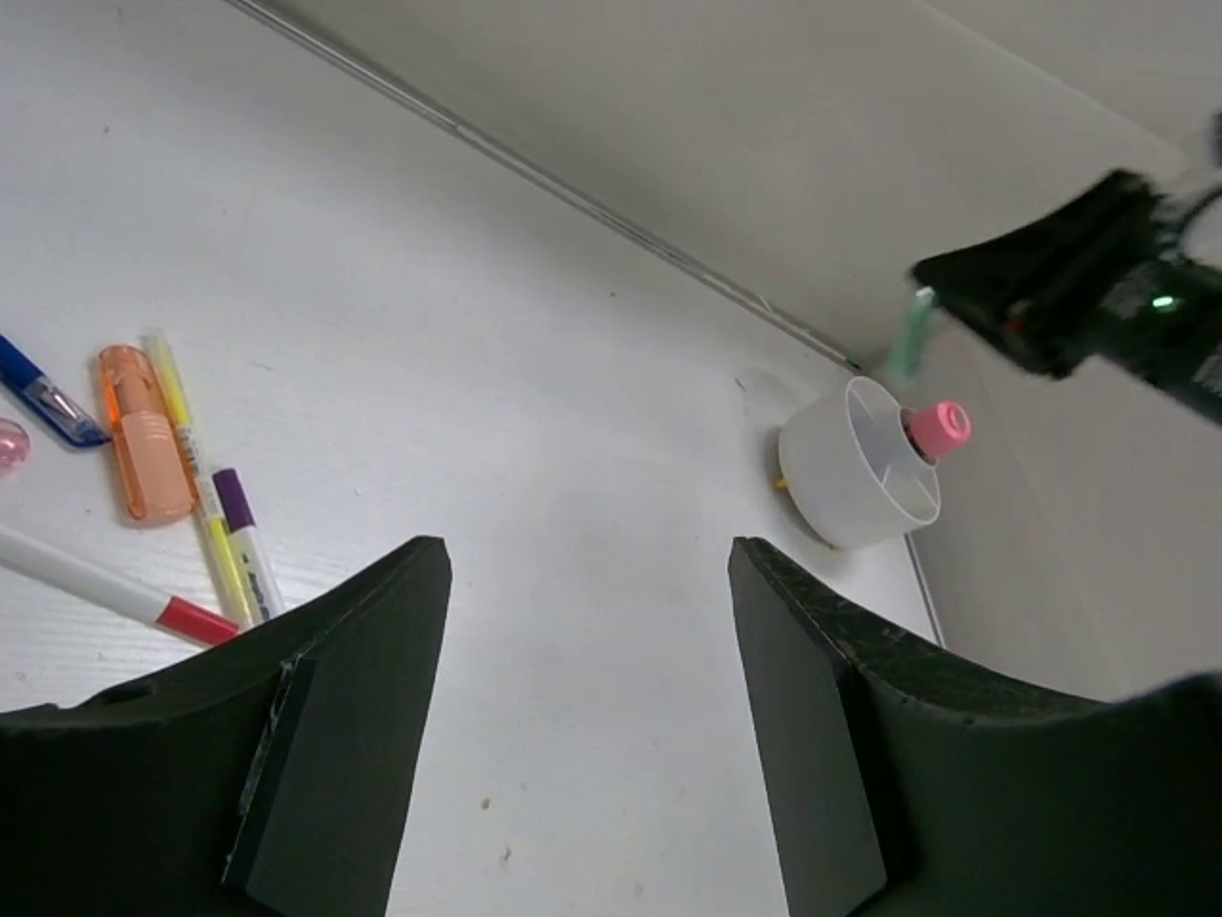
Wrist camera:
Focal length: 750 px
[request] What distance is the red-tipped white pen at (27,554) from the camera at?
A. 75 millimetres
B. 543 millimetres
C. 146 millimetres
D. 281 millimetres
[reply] D
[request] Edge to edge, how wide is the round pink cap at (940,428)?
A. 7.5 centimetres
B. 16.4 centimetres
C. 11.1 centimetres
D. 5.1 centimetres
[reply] D
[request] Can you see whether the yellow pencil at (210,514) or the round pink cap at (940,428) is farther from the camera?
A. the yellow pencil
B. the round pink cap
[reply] B
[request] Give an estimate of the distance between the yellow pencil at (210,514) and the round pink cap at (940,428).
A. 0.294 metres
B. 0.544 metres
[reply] B
